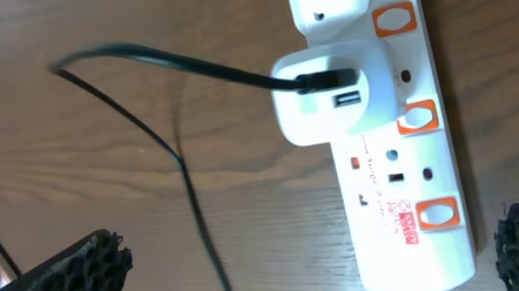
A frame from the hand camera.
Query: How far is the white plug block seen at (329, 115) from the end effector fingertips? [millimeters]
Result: 104 mm
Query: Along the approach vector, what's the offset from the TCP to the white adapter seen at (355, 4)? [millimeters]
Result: 139 mm
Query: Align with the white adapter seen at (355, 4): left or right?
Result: right
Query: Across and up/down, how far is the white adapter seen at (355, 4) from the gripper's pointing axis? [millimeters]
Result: right 31 mm, then up 38 mm
